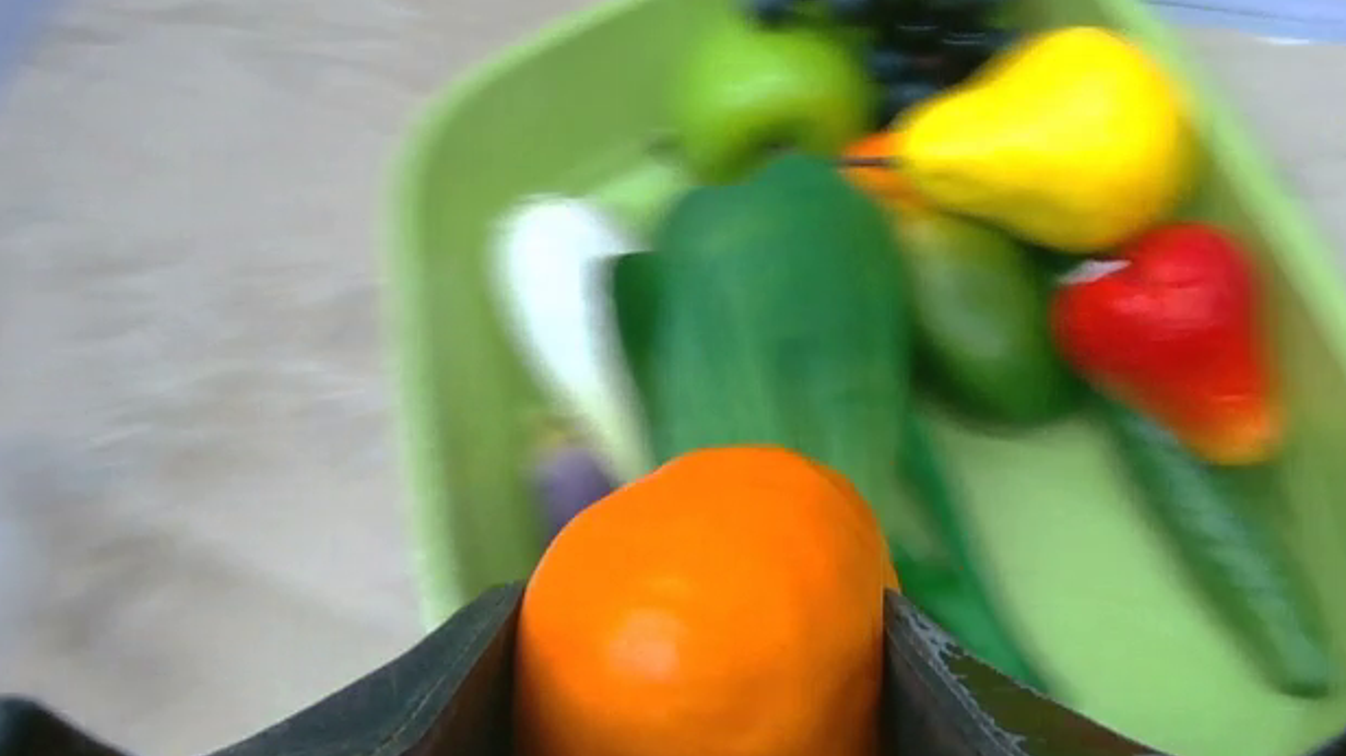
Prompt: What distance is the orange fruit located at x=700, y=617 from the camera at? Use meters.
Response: 0.111 meters

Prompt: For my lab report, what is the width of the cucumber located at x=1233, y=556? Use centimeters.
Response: 2.4 centimeters

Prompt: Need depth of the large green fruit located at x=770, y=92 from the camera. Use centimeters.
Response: 34.6 centimeters

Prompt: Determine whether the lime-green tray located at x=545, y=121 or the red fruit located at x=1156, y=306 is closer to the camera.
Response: the red fruit

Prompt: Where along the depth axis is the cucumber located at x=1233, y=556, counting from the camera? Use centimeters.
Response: 28.2 centimeters

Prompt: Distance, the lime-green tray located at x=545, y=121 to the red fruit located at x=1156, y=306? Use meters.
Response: 0.256 meters

